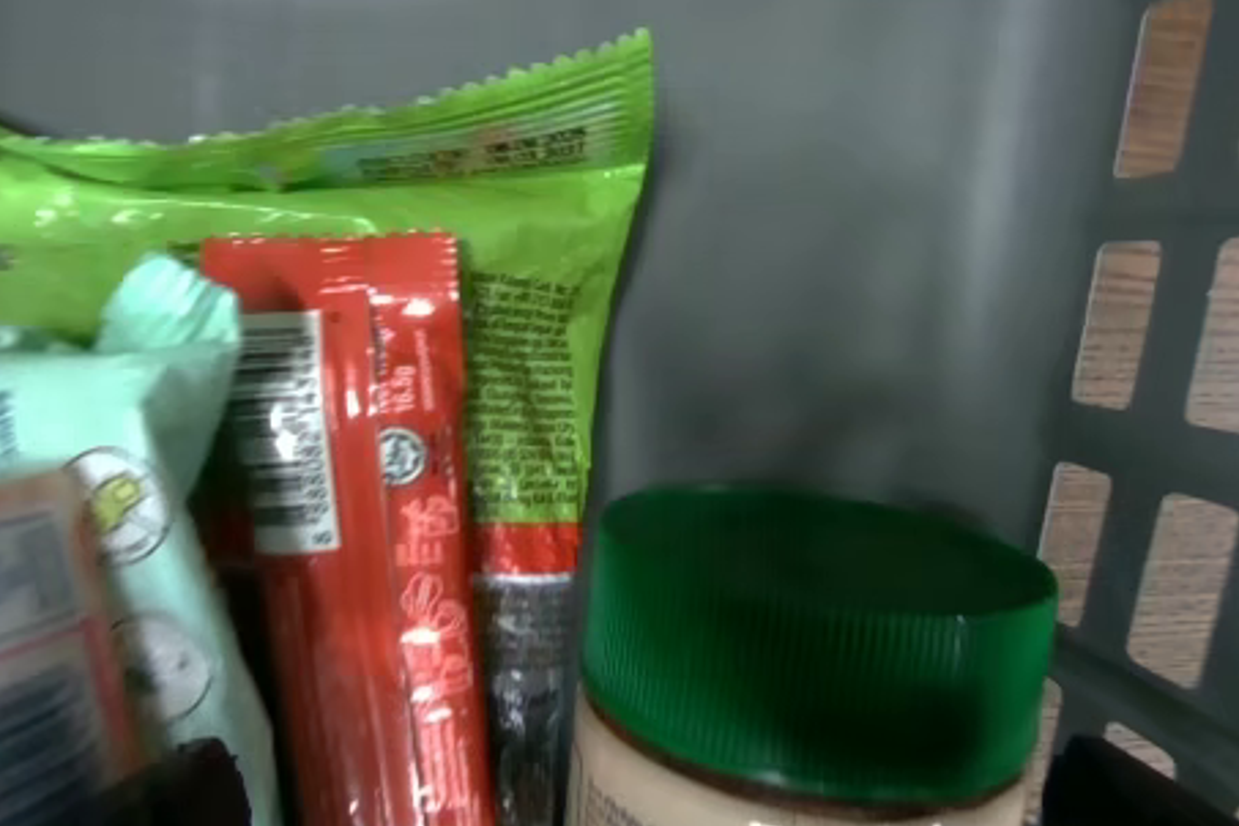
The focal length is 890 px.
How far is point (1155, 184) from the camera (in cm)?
13.4
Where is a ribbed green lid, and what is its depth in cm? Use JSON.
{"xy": [816, 655], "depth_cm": 10.2}
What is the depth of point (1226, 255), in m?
0.121
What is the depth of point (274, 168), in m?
0.118
